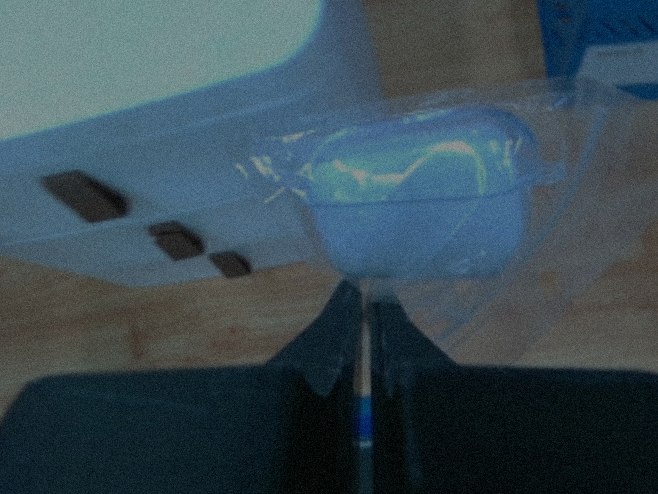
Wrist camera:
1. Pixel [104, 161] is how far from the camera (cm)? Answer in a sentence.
The distance between the lens and pixel [104, 161] is 20.6 cm.
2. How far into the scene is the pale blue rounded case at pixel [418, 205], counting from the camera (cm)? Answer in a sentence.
The pale blue rounded case at pixel [418, 205] lies at roughly 11.5 cm from the camera.
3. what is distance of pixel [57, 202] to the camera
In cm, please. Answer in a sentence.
Pixel [57, 202] appears at a camera distance of 23.9 cm.
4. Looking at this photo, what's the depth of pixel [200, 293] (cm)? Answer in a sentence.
The distance between the lens and pixel [200, 293] is 42.8 cm.
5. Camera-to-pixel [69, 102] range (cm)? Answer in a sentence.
Along the camera's viewing axis, pixel [69, 102] is 18.1 cm out.
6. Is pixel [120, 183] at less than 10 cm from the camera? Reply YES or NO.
NO
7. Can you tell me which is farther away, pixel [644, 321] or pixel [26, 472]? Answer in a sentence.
Out of pixel [644, 321] and pixel [26, 472], the one further from the camera is pixel [644, 321].
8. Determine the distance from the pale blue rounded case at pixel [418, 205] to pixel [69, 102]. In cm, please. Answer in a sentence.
The distance of the pale blue rounded case at pixel [418, 205] from pixel [69, 102] is about 14.2 cm.
